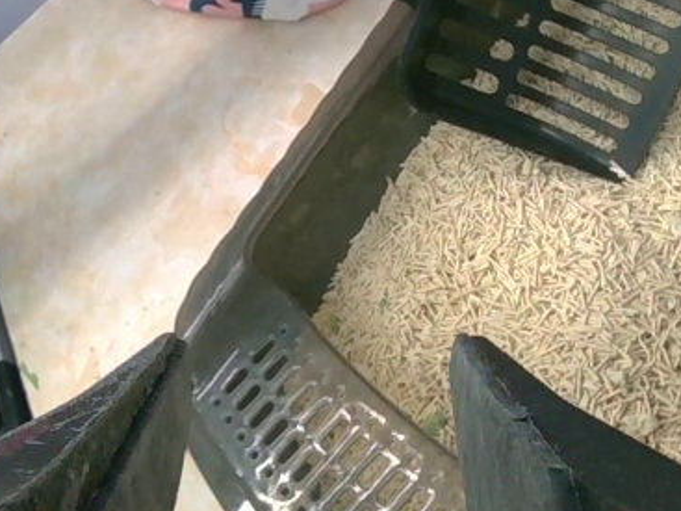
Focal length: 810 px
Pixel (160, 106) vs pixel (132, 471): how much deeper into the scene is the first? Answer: Approximately 441 mm
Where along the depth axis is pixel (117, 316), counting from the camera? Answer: Approximately 477 mm
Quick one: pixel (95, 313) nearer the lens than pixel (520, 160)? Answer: Nope
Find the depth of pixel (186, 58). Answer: Approximately 556 mm
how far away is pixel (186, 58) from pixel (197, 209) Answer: Approximately 132 mm
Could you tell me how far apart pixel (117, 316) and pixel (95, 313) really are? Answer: Approximately 20 mm
